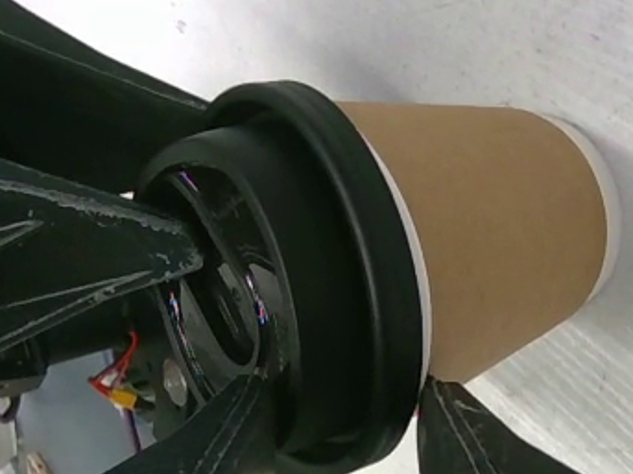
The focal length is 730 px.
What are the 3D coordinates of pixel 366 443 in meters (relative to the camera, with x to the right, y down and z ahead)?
(0.010, 0.040, 0.140)

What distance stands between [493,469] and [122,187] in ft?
0.49

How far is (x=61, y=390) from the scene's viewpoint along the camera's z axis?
70.0cm

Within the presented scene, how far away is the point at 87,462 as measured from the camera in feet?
2.22

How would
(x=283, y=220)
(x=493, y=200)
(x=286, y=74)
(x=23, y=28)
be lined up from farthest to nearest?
(x=286, y=74) > (x=23, y=28) > (x=493, y=200) > (x=283, y=220)

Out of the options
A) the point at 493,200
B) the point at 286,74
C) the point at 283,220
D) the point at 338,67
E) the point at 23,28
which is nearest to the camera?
the point at 283,220

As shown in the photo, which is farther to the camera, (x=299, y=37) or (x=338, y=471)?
(x=299, y=37)

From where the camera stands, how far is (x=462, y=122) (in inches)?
6.79

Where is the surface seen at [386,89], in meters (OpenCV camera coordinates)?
(0.025, -0.053, 0.262)

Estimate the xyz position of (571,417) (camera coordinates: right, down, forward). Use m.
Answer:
(0.079, 0.056, 0.219)

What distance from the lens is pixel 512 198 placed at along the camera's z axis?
0.527 ft

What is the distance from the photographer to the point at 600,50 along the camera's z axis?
192 millimetres

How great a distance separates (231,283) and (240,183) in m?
0.03

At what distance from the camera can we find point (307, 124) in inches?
5.38

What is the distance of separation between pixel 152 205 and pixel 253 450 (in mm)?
73

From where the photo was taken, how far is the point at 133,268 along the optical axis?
0.17 metres

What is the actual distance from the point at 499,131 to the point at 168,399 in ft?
1.14

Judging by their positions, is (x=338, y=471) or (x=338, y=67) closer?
(x=338, y=471)

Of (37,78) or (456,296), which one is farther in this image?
(37,78)

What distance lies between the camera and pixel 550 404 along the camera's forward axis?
0.23m

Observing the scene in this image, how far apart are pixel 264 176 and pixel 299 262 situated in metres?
0.02

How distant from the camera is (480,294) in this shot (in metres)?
0.15

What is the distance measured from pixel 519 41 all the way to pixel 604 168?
4.7 centimetres
